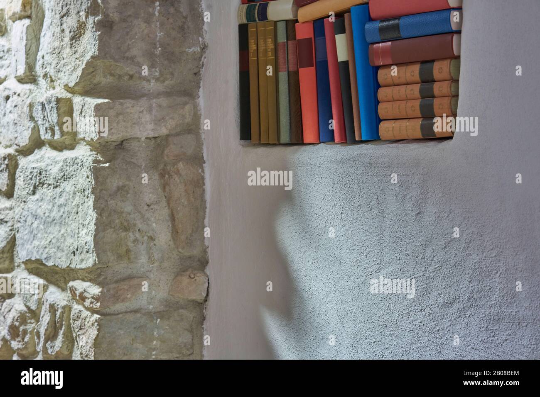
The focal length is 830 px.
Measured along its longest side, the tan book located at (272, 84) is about 0.22 metres.
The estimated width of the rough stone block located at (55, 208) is 0.15 metres.
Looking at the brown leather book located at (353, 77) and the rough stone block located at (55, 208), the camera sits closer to the brown leather book.
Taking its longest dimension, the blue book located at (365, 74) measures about 0.22 metres.
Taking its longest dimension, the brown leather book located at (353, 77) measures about 0.21 metres.
